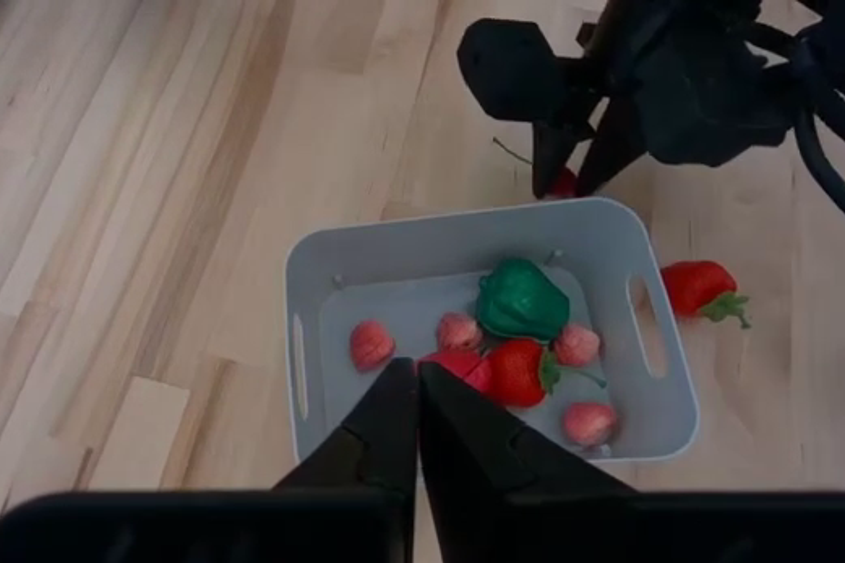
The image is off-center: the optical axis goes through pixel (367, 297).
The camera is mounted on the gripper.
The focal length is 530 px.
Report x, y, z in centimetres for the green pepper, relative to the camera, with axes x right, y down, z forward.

9.2, 0.5, 30.9

